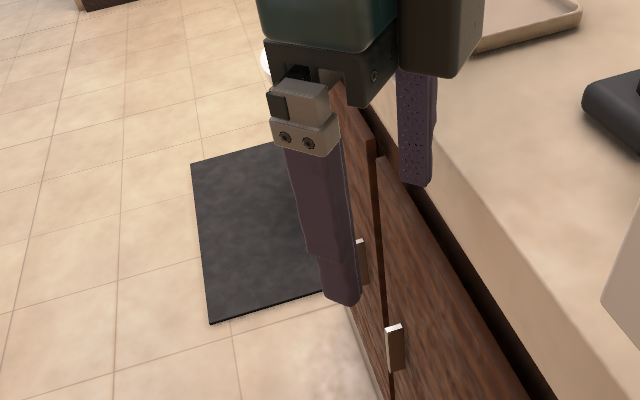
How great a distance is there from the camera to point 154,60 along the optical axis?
2.491 metres

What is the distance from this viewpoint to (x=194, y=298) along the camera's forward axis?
1.415 m

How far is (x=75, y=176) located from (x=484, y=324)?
72.60 inches

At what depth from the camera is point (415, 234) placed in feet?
1.478

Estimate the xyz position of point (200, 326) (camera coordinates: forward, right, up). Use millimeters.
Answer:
(1346, -312, -330)

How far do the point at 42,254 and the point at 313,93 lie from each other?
171.2cm

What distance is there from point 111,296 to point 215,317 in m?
0.340

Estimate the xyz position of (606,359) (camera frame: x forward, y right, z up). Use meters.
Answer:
(0.209, 0.116, -0.065)

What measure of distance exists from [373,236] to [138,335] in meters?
0.935

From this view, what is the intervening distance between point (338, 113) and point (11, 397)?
116.2 centimetres

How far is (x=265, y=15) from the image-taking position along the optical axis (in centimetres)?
16.7

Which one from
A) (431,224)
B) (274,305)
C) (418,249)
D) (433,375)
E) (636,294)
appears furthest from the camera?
(274,305)

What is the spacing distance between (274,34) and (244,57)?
7.611ft

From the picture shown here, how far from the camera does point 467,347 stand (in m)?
0.393

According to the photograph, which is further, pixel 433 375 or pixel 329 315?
pixel 329 315

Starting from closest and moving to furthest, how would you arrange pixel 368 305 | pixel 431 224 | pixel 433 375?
pixel 431 224, pixel 433 375, pixel 368 305

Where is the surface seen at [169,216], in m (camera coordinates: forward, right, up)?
(1.670, -0.487, -0.053)

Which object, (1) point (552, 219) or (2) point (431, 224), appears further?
(2) point (431, 224)

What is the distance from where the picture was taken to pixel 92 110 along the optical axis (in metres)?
2.229

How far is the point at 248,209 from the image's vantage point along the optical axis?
5.333ft

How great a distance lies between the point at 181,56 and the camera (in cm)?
248.2

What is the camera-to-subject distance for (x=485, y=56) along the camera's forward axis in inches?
15.24

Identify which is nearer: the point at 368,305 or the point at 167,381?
the point at 368,305
